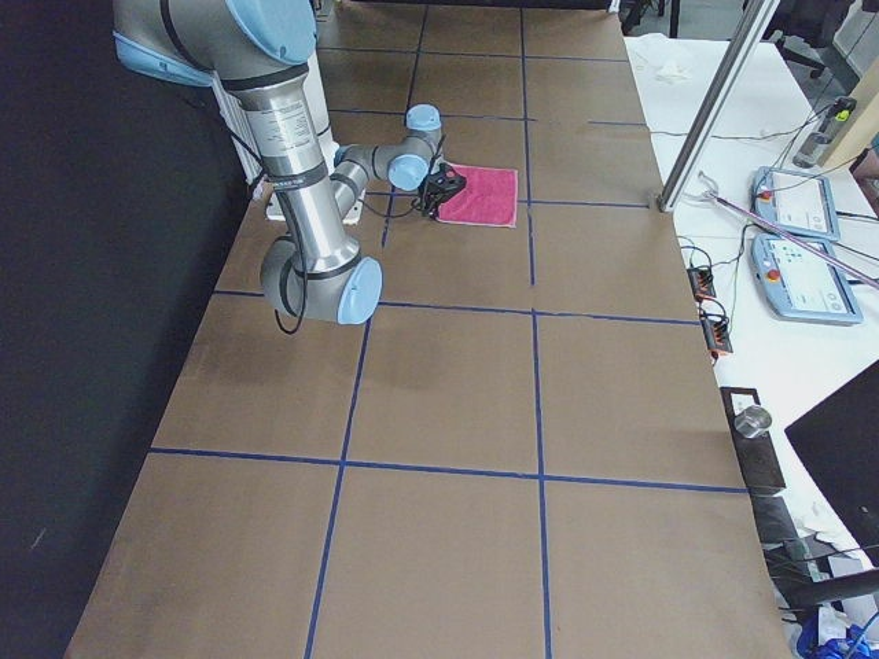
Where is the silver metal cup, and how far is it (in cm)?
(754, 420), 108.7 cm
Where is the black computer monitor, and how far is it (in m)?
(839, 437), 0.877 m
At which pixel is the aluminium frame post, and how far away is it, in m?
(757, 22), 1.015 m
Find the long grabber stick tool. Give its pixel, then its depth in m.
(714, 192), 1.617 m
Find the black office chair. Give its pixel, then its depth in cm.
(798, 26), 299.4 cm
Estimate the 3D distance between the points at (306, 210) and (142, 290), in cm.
59.7
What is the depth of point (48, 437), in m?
0.877
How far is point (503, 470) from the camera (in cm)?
101.1
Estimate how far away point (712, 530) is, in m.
0.945
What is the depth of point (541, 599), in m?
0.884
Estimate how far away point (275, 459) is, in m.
1.026
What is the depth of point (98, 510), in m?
1.041
